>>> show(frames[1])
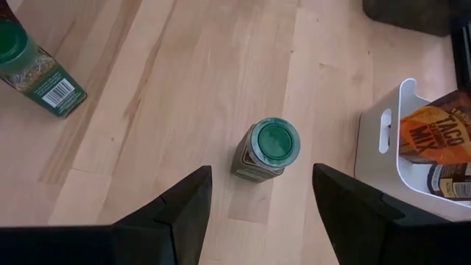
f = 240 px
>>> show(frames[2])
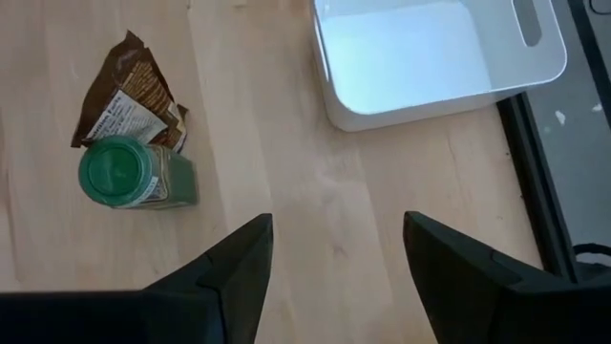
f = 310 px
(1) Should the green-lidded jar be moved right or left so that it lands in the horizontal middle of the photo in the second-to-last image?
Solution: right
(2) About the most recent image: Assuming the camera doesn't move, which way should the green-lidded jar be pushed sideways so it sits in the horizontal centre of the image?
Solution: right
